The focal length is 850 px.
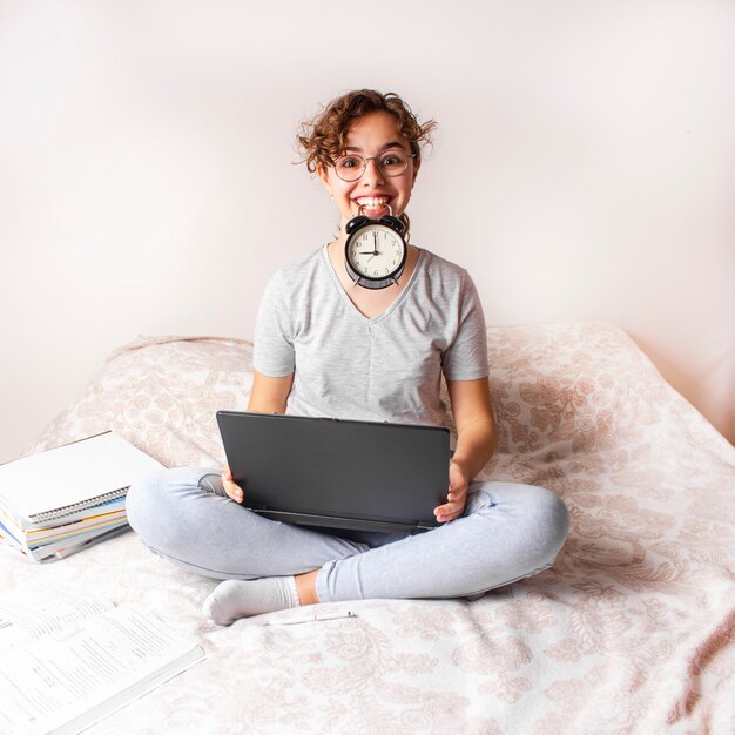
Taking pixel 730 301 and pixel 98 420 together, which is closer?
pixel 98 420

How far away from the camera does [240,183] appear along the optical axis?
2189 millimetres

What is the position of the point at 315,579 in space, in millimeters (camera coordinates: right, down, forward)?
(-85, 347, 1383)

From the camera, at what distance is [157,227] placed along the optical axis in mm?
2197

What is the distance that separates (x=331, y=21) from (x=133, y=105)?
0.54 m

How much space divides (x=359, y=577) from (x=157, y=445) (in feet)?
2.30

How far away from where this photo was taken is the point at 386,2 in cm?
213

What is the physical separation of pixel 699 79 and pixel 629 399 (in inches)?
36.9

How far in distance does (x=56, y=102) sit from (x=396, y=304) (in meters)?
1.17

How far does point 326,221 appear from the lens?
2250mm

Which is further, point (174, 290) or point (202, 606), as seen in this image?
point (174, 290)

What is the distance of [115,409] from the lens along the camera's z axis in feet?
6.36

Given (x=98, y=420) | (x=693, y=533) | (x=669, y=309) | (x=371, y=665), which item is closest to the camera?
(x=371, y=665)

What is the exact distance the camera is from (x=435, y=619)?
1.26 m

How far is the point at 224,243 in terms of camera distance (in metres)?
2.23

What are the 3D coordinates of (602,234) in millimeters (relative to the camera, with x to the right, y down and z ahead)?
(656, -371, 2355)

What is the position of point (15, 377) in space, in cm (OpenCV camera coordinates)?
(-94, 3, 226)

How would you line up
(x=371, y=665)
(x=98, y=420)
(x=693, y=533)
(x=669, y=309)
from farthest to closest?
(x=669, y=309) > (x=98, y=420) > (x=693, y=533) > (x=371, y=665)

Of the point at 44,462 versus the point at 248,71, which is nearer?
the point at 44,462

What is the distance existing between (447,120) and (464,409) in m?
0.99

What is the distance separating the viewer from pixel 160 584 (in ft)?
4.67

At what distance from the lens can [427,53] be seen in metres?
2.17

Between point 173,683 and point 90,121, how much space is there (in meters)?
1.50
